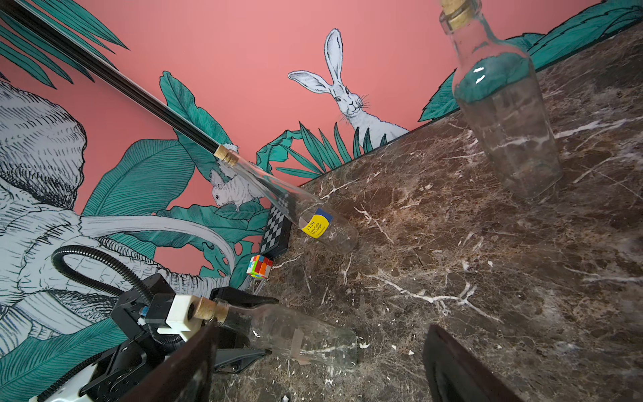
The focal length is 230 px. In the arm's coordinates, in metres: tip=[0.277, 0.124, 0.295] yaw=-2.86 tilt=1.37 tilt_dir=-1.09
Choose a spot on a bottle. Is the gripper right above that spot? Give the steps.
Bottle: pixel (496, 89)
Spot straight below the gripper: below the picture
Gap right in the picture ≈ 0.144 m
Gap up in the picture ≈ 0.197 m
Picture right, in the arm's axes = (cos(yaw), sin(yaw)) = (cos(-2.86), sin(-2.86)) = (-0.961, -0.278)
Picture up, in the arm's axes = (-sin(yaw), cos(yaw)) = (0.278, -0.961)
Move = gap right * picture right + gap up * picture up = 0.144 * (-0.961, -0.278) + 0.197 * (0.278, -0.961) = (-0.084, -0.229) m
Target = tip + move = (0.277, 0.124) + (-0.084, -0.229) = (0.193, -0.105) m
Length of the move = sqrt((-0.084)^2 + (-0.229)^2) = 0.244 m
Lined up (within 0.02 m)? 0.244 >= 0.02, so no
